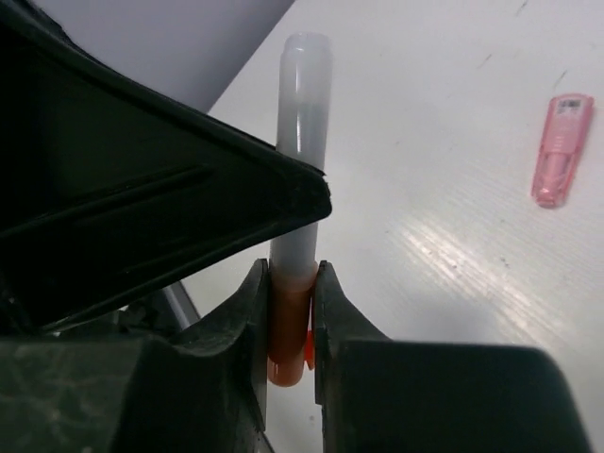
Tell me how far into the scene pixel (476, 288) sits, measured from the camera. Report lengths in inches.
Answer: The camera is 10.6 in from pixel (476, 288).
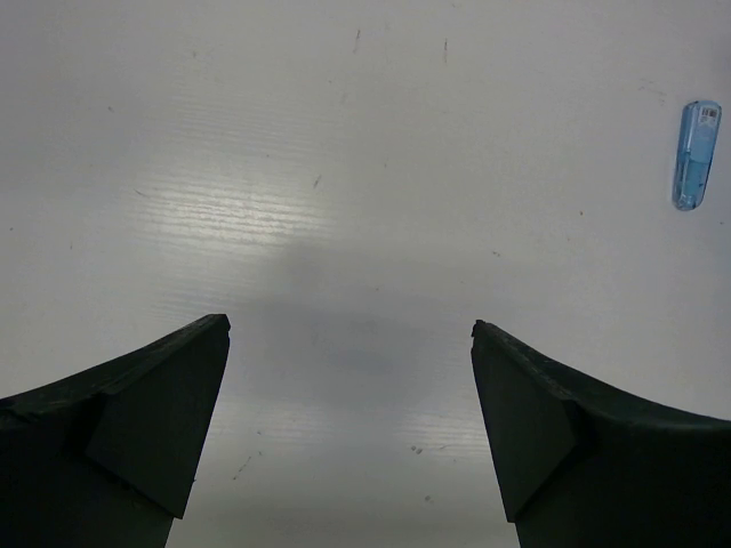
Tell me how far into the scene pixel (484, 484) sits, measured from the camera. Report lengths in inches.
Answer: The camera is 13.8 in from pixel (484, 484).
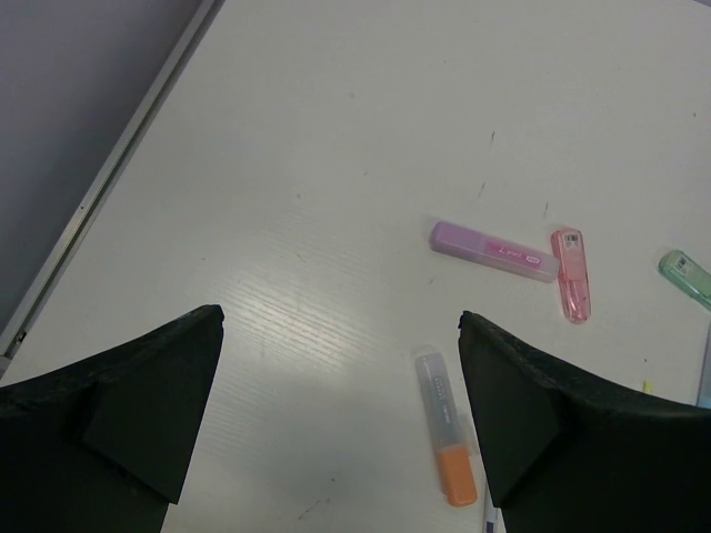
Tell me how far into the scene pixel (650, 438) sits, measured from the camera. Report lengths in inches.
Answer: The camera is 2.0 in from pixel (650, 438).
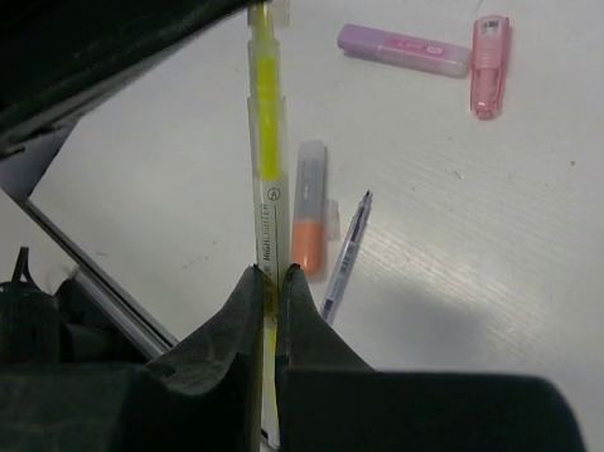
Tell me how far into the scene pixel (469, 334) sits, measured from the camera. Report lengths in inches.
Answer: The camera is 13.3 in from pixel (469, 334).
